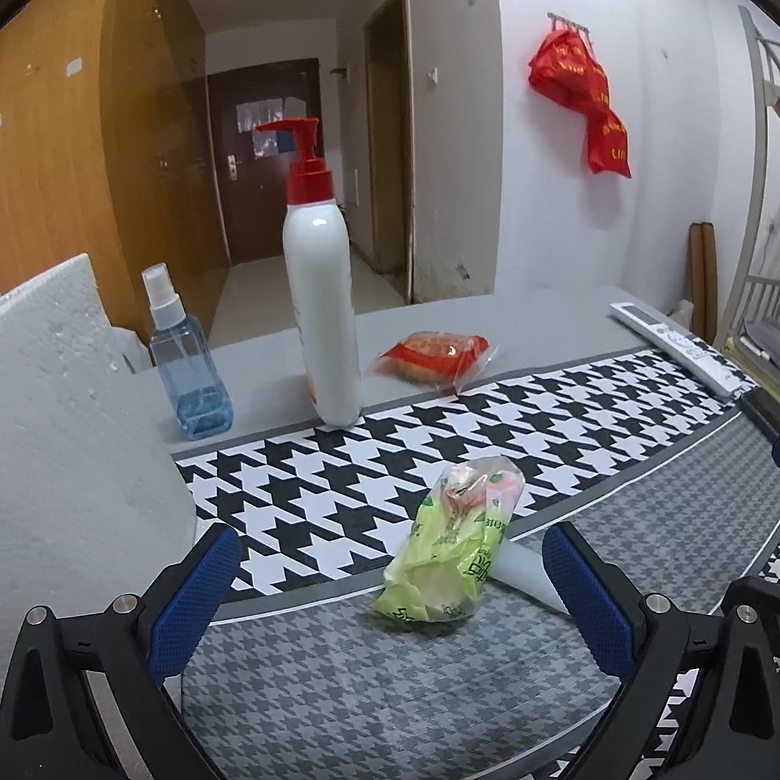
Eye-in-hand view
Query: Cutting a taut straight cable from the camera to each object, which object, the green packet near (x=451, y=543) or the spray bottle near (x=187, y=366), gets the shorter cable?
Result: the green packet
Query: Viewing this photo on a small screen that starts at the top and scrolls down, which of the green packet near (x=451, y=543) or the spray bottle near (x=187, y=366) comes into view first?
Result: the spray bottle
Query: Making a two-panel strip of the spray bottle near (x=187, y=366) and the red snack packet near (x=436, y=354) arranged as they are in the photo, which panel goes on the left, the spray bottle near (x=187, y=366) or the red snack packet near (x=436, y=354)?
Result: the spray bottle
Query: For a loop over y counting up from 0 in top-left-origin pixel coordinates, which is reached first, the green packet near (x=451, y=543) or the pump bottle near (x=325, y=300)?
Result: the pump bottle
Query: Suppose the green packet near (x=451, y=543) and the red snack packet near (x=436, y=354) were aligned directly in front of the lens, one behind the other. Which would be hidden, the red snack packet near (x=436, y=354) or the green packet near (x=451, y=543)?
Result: the red snack packet
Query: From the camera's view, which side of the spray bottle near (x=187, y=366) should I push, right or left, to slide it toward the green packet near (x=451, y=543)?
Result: left
